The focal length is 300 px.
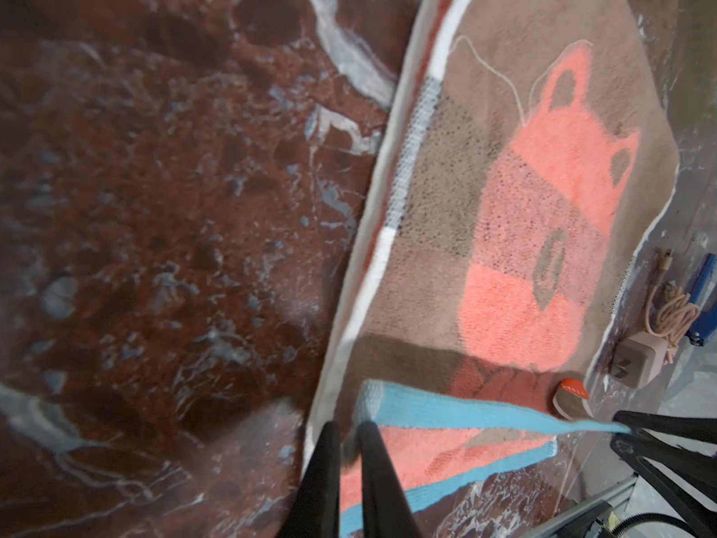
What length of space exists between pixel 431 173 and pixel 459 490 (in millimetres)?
186

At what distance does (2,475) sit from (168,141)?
0.266ft

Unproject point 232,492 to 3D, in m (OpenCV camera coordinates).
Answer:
(-0.043, 0.071, 0.101)

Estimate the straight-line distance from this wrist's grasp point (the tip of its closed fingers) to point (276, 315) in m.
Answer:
0.043

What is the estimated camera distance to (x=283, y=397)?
0.104 m

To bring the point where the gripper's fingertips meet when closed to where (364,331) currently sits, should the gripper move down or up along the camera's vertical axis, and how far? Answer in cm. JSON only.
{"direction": "up", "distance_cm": 2.9}

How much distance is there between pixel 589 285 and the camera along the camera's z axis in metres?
0.208

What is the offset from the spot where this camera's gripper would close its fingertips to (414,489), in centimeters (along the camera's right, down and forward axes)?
(3.2, 5.5, 6.2)

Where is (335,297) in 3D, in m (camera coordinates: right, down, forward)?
(-0.008, 0.009, 0.107)

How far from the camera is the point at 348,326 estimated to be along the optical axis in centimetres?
10.7

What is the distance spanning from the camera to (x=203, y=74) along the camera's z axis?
0.233ft

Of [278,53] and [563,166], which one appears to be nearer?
[278,53]

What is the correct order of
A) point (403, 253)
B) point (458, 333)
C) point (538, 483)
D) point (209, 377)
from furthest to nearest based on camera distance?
point (538, 483) > point (458, 333) > point (403, 253) > point (209, 377)

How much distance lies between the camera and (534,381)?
0.201 metres

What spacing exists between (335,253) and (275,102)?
46mm

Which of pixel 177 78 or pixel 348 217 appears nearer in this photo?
pixel 177 78

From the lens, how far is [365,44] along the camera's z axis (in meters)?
0.092

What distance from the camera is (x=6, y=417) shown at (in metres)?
0.065

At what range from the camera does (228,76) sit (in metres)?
0.074

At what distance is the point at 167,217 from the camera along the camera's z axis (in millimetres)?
74

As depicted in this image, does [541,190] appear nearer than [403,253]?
No

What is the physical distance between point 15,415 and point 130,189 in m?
0.054

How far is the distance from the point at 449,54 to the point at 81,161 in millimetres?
108

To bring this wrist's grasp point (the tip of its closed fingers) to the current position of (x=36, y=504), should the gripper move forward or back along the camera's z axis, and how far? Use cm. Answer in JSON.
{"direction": "back", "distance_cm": 2.3}

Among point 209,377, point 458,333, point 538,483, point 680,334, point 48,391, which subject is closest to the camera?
point 48,391

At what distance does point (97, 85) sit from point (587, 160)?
206mm

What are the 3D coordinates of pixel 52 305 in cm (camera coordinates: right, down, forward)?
(-6.8, 0.8, 6.5)
